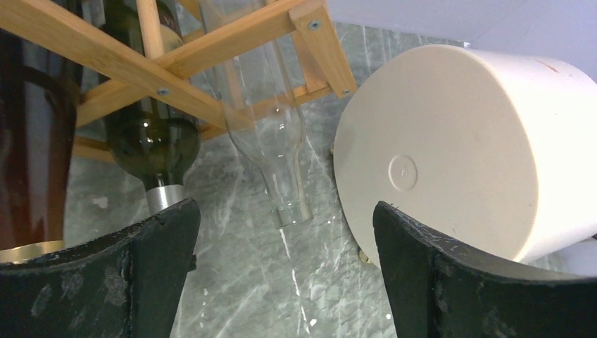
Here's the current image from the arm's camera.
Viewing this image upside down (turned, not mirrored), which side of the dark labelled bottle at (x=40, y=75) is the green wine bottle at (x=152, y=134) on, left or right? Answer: Left.
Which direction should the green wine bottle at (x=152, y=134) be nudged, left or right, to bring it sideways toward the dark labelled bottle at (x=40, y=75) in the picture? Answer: Left.
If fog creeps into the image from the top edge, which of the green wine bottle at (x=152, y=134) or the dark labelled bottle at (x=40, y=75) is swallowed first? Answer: The dark labelled bottle.
